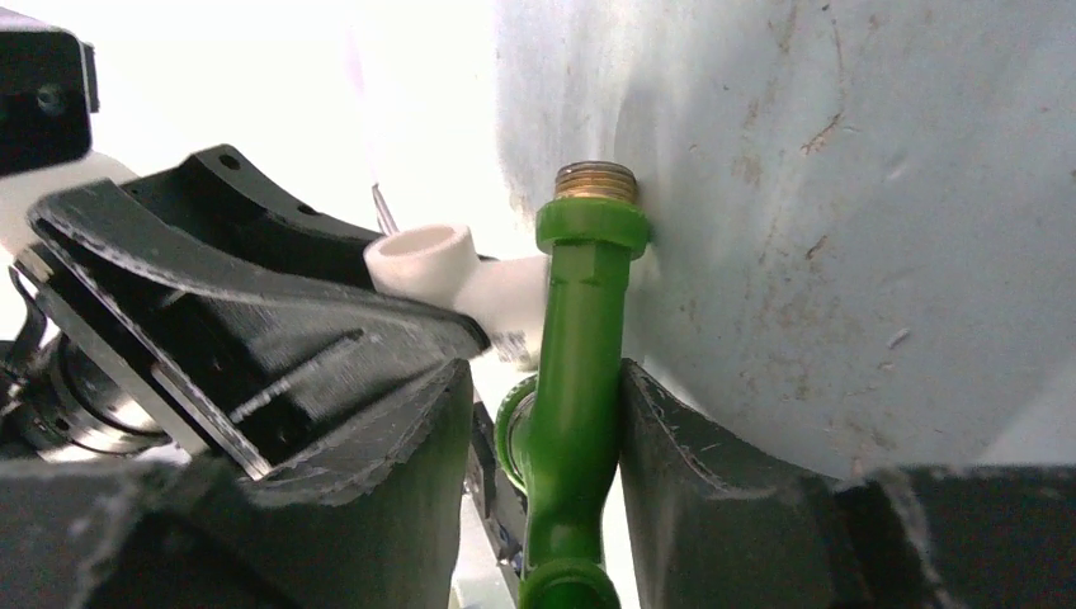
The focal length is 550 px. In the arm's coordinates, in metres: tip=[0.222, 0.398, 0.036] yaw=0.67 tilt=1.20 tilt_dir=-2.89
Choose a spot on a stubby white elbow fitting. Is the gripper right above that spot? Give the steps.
Stubby white elbow fitting: pixel (428, 269)
Where the gripper would land: (629, 348)
Offset right in the image ≈ -0.032 m
Offset up in the image ≈ 0.021 m
Image right, in the arm's axes = (cos(yaw), sin(yaw)) = (cos(0.67), sin(0.67)) = (0.784, 0.621)
Image up, in the arm's axes = (-sin(yaw), cos(yaw)) = (-0.621, 0.784)
Move = offset right * image right + offset up * image up = -0.032 * (0.784, 0.621) + 0.021 * (-0.621, 0.784) = (-0.038, -0.003) m
Target = tip + move = (0.222, 0.398) + (-0.038, -0.003) = (0.184, 0.395) m
Length of the move = sqrt((-0.038)^2 + (-0.003)^2) = 0.038 m
Lined up (within 0.02 m)? 0.038 >= 0.02, so no
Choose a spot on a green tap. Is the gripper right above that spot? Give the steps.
Green tap: pixel (558, 418)
Where the gripper would land: (629, 348)
Offset right in the image ≈ 0.026 m, after correcting for the viewing angle (in raw pixels, the point is left of the landing spot)
Offset up in the image ≈ 0.005 m, after correcting for the viewing angle (in raw pixels, the point is below the landing spot)
Image right, in the arm's axes = (cos(yaw), sin(yaw)) = (cos(0.67), sin(0.67)) = (0.784, 0.621)
Image up, in the arm's axes = (-sin(yaw), cos(yaw)) = (-0.621, 0.784)
Move = offset right * image right + offset up * image up = 0.026 * (0.784, 0.621) + 0.005 * (-0.621, 0.784) = (0.017, 0.020) m
Target = tip + move = (0.222, 0.398) + (0.017, 0.020) = (0.239, 0.418) m
Length of the move = sqrt(0.017^2 + 0.020^2) = 0.026 m
Lined up (within 0.02 m)? 0.026 >= 0.02, so no
